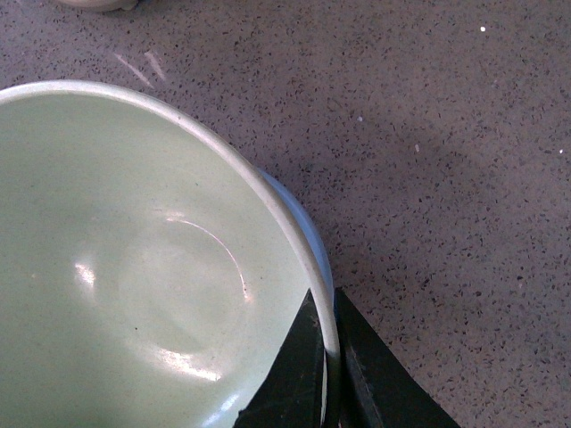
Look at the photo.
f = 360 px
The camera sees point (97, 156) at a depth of 12cm.
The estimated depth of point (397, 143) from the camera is 22cm.
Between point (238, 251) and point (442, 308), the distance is 13cm.
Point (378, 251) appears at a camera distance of 21cm.
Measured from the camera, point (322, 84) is 23cm away.
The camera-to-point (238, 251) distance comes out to 14cm.
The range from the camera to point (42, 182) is 12cm.
